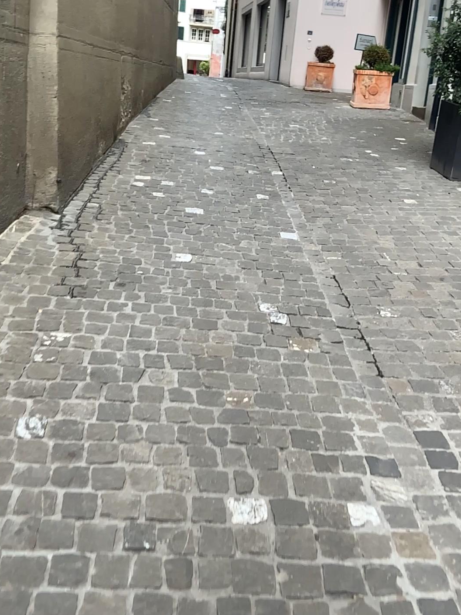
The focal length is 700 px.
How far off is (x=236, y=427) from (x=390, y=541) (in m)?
0.61

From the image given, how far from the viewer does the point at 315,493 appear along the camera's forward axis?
6.68ft

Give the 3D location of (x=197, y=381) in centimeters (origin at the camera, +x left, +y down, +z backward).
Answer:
(12, 26, -252)

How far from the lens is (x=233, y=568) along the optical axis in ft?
5.73

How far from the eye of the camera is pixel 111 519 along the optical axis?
1.84 meters

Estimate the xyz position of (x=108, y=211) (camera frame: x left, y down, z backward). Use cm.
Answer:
(74, -59, -424)

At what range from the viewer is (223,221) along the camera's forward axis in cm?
426

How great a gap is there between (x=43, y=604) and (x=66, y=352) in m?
1.12

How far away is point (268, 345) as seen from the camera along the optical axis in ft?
9.31

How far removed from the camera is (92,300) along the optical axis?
3016 millimetres

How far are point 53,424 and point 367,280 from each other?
196cm

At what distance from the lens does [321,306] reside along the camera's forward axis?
3.25 m

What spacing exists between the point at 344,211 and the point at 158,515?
321 cm

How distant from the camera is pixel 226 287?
3.33 m

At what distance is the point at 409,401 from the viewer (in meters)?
2.55

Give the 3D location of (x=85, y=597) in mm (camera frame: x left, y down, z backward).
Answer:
(324, 650, -1617)

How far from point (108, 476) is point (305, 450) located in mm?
622

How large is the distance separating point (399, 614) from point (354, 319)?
162cm
